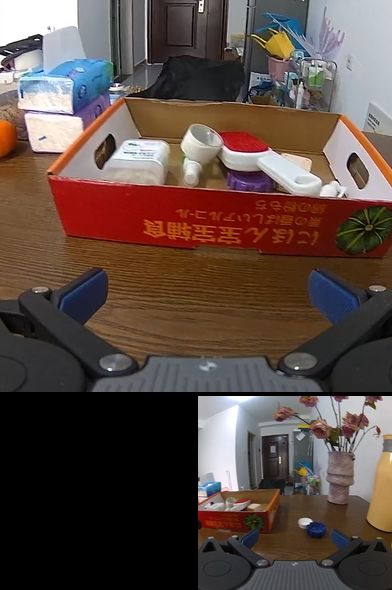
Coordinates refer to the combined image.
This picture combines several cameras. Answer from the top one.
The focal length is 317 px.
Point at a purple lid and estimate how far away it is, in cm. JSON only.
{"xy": [246, 180], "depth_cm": 35.3}
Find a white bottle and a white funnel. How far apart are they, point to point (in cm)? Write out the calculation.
White bottle: at (137, 159), depth ~ 32.8 cm
White funnel: at (200, 140), depth ~ 38.1 cm
Offset across the image ~ 7.1 cm
Depth offset = 38.1 - 32.8 = 5.3 cm
Straight-line distance = sqrt(offset across the image**2 + depth offset**2) = sqrt(7.1**2 + 5.3**2) = 8.9 cm
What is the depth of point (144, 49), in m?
4.271
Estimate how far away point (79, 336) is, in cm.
6.7
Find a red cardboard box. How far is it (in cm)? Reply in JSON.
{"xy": [232, 225], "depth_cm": 26.2}
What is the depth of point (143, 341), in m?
0.203
